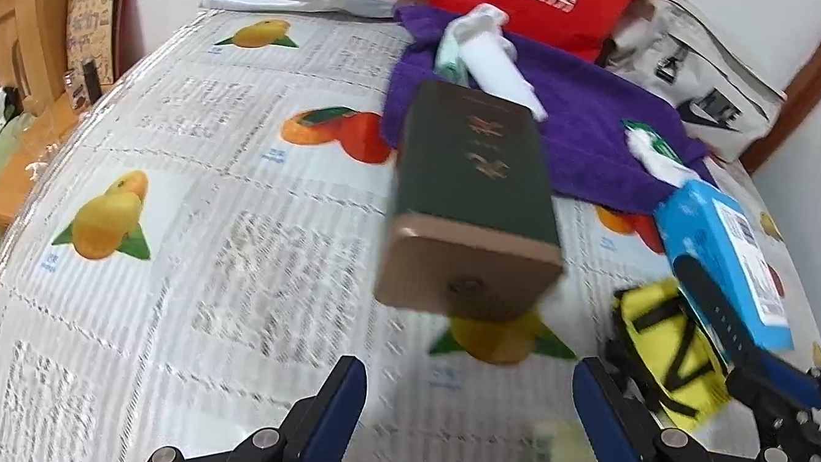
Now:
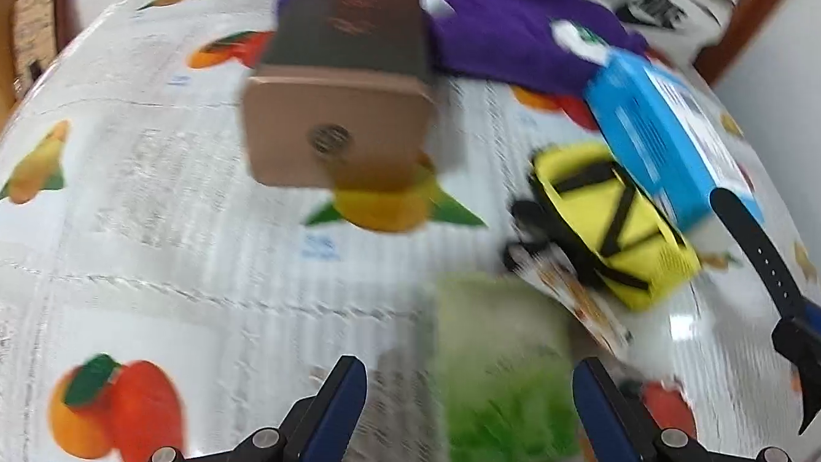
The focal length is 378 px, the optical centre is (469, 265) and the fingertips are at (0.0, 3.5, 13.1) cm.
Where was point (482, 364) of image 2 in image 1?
out of view
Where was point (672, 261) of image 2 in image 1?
[717, 390]
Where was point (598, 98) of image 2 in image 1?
[668, 221]
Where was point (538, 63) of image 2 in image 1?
[622, 186]
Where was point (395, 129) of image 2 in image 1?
[527, 285]
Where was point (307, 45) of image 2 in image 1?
[454, 190]
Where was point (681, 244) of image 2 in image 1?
[725, 373]
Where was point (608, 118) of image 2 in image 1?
[675, 243]
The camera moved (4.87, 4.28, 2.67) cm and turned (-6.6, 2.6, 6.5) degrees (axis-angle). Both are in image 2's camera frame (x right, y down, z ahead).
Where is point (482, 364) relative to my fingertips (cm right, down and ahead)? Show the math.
In image 1: out of view, so can't triangulate
Depth by eye ≈ 12.6 cm
Right of the camera = (x - centre x) · depth / focal length = (482 - 469) · 12.6 / 378 = 0.4 cm
Down from the camera = (y - centre y) · depth / focal length = (364 - 265) · 12.6 / 378 = 3.3 cm
Offset = (right, down, depth) - fingertips = (0.4, 3.3, 12.6) - (0.0, 3.5, 13.1) = (0.4, -0.2, -0.5) cm
Would closing now pinch that exact spot? yes
